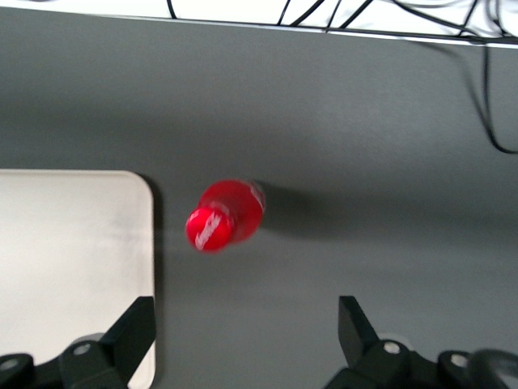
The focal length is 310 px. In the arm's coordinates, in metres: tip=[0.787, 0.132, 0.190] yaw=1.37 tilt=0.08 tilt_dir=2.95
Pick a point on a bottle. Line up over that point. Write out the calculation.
Bottle: pixel (227, 215)
Going straight down, the gripper lands at: (255, 235)
Offset right in the picture ≈ -0.011 m
Offset up in the picture ≈ 0.039 m
Picture right, in the arm's axes = (cos(yaw), sin(yaw)) = (cos(1.37), sin(1.37)) = (0.199, 0.980)
Picture up, in the arm's axes = (-sin(yaw), cos(yaw)) = (-0.980, 0.199)
Move = offset right × picture right + offset up × picture up = -0.011 × (0.199, 0.980) + 0.039 × (-0.980, 0.199) = (-0.040, -0.003) m
New position = tip + move = (0.787, 0.132) + (-0.040, -0.003) = (0.747, 0.129) m
Distance to move = √((-0.040)² + (-0.003)²) = 0.040 m
Lined up before moving (within 0.02 m)? 0.040 ≥ 0.02, so no
